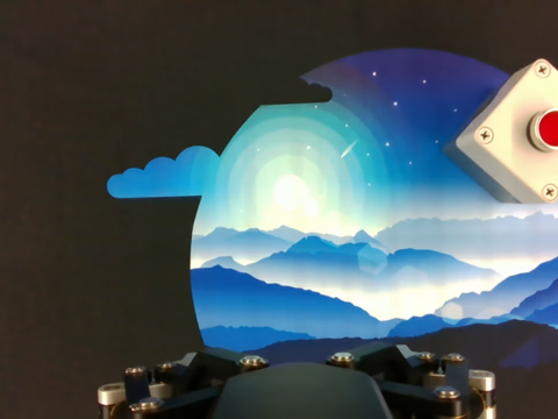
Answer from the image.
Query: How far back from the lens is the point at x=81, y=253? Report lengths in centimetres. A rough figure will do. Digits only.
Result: 45
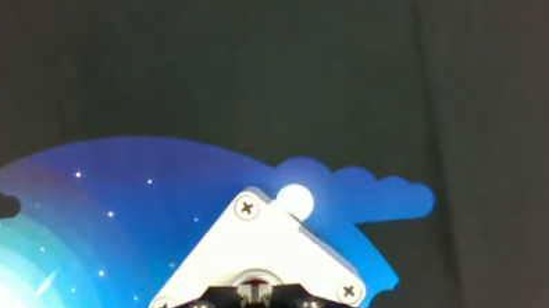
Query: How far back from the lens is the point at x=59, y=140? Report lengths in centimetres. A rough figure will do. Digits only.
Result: 37
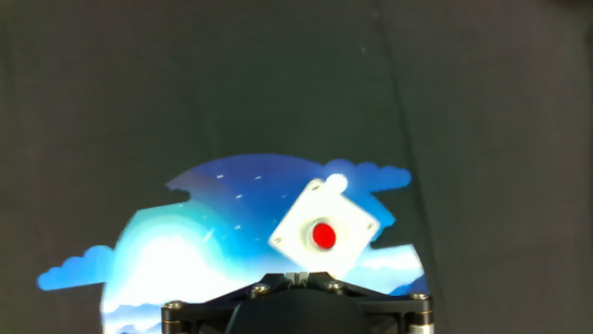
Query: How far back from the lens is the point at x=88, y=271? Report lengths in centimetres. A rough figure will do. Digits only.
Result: 47
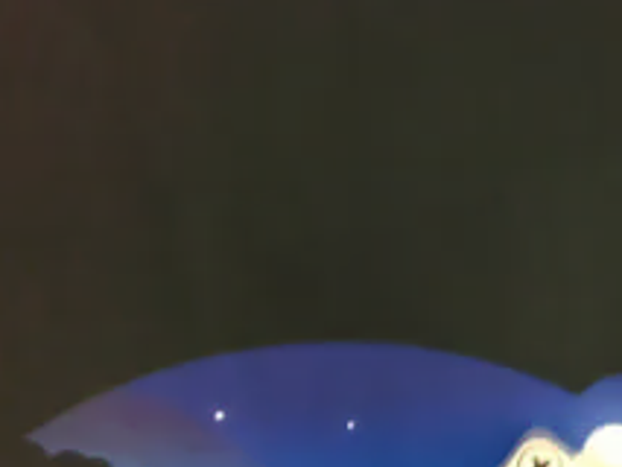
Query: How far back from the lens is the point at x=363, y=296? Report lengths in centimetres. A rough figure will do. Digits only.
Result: 43
